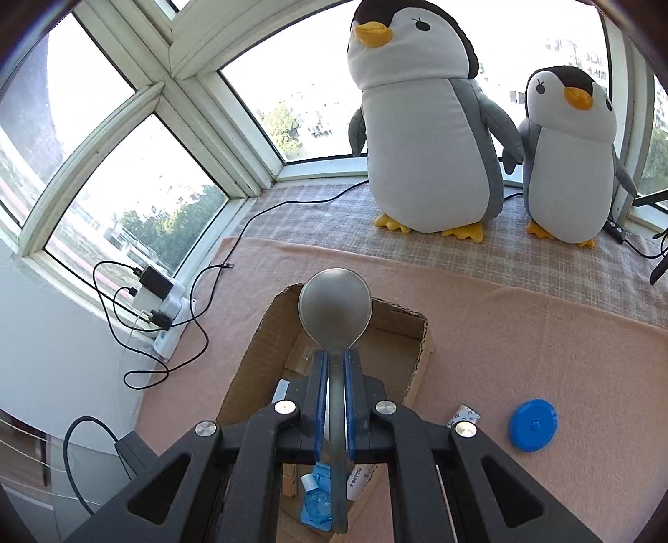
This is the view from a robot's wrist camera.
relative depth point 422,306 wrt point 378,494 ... 0.08 meters
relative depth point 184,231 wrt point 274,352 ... 0.21 meters
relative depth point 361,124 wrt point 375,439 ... 0.21 meters
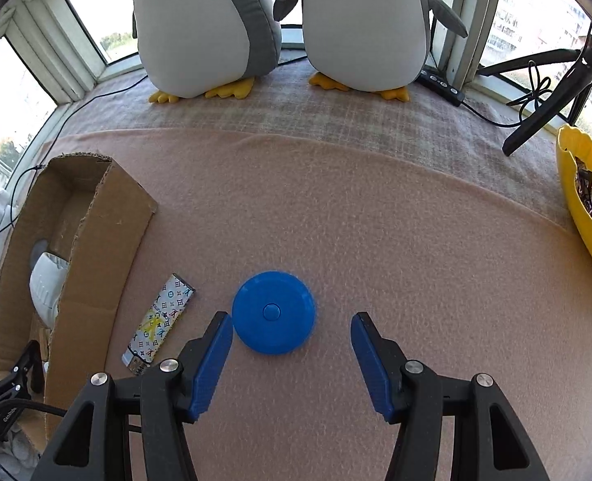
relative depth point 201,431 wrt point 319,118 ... -0.09 meters
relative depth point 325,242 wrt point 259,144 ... -0.04 meters
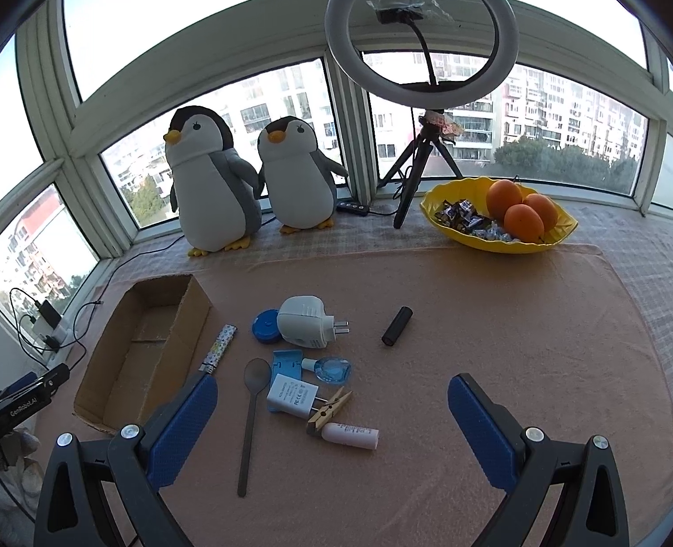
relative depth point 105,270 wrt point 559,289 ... 0.28 meters
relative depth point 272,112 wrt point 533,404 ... 0.25 meters
